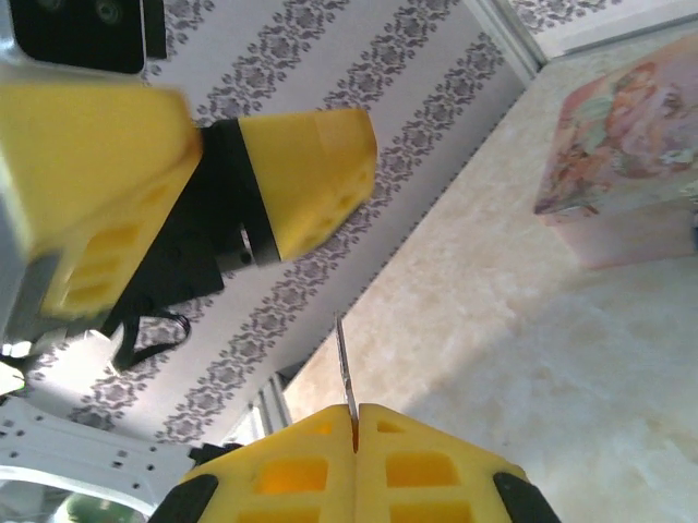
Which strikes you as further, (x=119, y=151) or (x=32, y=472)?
(x=32, y=472)

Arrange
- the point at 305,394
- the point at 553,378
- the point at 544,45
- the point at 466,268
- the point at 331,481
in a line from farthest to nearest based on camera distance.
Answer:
1. the point at 544,45
2. the point at 305,394
3. the point at 466,268
4. the point at 553,378
5. the point at 331,481

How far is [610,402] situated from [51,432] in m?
0.482

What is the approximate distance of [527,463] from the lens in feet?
1.110

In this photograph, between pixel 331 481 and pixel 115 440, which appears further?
pixel 115 440

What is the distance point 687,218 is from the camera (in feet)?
1.019

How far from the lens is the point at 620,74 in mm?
405

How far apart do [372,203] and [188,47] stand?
1.222 feet

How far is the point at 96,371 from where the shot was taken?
2.229 feet

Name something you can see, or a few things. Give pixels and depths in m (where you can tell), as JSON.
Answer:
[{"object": "pink floral-printed box", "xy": [627, 153], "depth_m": 0.340}, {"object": "key", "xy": [346, 372]}]

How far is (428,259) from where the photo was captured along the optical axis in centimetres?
62.7

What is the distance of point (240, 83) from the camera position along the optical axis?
2.132ft

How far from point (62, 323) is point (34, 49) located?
0.092 meters

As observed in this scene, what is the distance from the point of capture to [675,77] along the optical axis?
350mm

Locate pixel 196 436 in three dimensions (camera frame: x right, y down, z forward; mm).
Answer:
(-272, 304, 761)

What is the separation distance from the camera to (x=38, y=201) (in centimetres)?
7.7

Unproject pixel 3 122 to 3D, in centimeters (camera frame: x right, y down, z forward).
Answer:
(-6.2, -2.6, 7.6)

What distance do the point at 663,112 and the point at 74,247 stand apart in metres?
0.414
